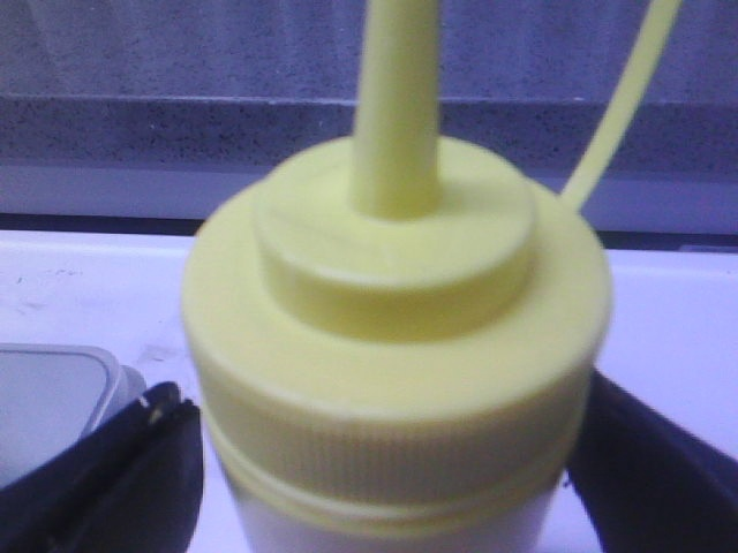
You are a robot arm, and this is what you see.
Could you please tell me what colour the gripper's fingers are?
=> The gripper's fingers are black.
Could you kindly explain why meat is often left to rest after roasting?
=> Resting lets the juices settle back through the meat, so it stays moist when it is carved.
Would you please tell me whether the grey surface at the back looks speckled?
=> Yes, it looks speckled.
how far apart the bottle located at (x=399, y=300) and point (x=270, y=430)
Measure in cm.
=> 2 cm
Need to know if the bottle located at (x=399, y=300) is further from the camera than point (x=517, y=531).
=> No
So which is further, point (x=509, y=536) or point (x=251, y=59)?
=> Point (x=251, y=59)
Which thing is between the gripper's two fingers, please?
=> A bottle with a nozzle cap
